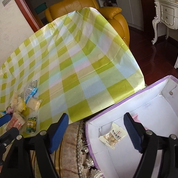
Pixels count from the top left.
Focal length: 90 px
> Out of the white nut packet at [113, 136] and the spot at pixel [59, 73], which one is the farther away?
A) the white nut packet at [113, 136]
B) the spot at pixel [59, 73]
B
> Of the spot at pixel [26, 112] and the spot at pixel [18, 70], which is a longer way from the camera?
A) the spot at pixel [18, 70]
B) the spot at pixel [26, 112]
A
> Quick one: depth of the purple-edged white box at [171, 100]?
A) 8.2 cm
B) 23.2 cm
C) 13.8 cm
D) 39.0 cm
B
> Quick one: the spot at pixel [81, 100] nearer the lens than the spot at pixel [108, 61]?
A) Yes
B) No
A
> What distance separates the spot at pixel [114, 111] from the camera?
A) 10.9 cm
B) 23.9 cm
B
